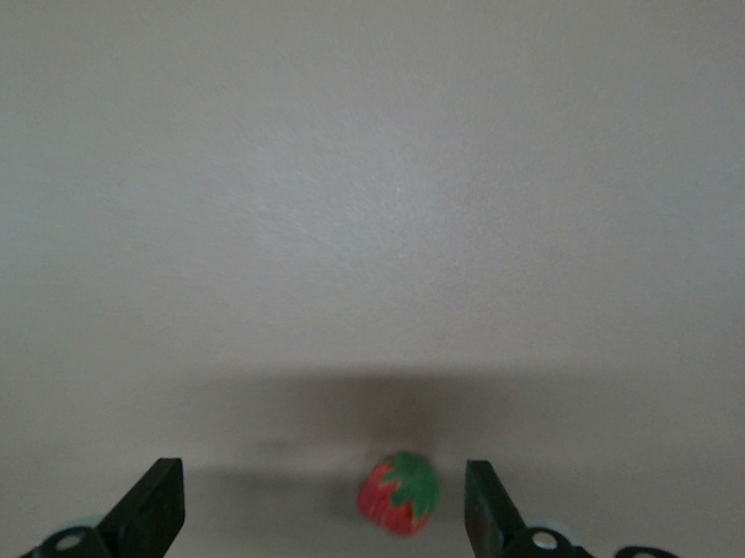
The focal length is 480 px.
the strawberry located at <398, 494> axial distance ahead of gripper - 3 cm
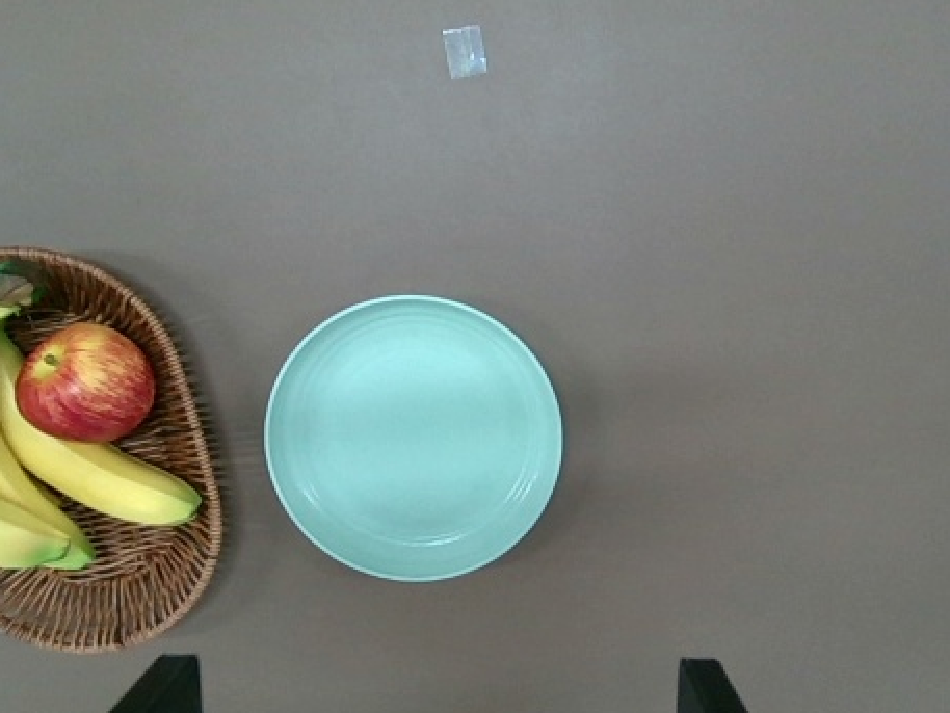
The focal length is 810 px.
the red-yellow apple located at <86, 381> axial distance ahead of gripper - 32 cm
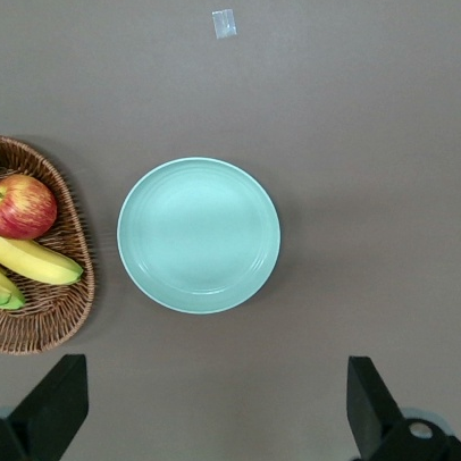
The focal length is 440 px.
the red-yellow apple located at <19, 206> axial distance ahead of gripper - 32 cm
